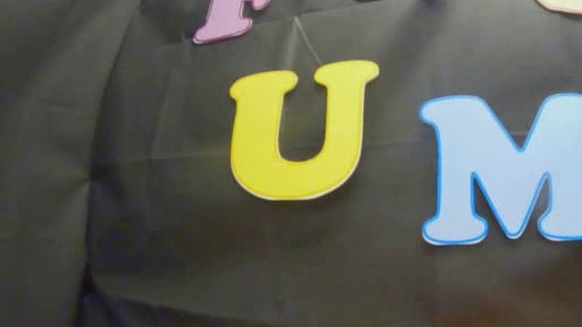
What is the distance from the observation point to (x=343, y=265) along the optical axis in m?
0.662

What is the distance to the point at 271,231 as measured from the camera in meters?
0.726

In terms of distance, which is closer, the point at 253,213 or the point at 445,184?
the point at 445,184

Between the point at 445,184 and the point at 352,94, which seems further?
the point at 352,94

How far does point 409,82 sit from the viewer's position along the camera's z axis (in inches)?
28.99

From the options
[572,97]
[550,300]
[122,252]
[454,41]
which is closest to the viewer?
[550,300]

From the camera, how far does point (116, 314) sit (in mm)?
824

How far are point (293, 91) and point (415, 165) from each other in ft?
1.149

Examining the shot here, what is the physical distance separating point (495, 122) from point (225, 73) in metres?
0.673

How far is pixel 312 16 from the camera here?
2.962 feet

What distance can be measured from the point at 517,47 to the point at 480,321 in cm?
69.9

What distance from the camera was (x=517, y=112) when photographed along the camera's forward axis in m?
0.638

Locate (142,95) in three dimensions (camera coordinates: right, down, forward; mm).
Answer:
(-462, -241, 1018)

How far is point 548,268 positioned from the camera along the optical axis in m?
0.517

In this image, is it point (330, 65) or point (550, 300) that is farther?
point (330, 65)

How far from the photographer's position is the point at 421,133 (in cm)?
68.5

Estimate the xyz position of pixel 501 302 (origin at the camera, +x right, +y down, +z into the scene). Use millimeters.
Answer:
(382, 294, 533)

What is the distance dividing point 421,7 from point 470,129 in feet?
1.346

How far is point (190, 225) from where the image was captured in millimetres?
799

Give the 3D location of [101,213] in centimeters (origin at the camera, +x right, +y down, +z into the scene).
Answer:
(-55.8, 13.2, 92.4)

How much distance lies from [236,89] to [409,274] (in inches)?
24.66

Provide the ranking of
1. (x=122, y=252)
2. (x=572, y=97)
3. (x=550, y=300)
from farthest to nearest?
(x=122, y=252) > (x=572, y=97) > (x=550, y=300)

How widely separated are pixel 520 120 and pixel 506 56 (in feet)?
0.609
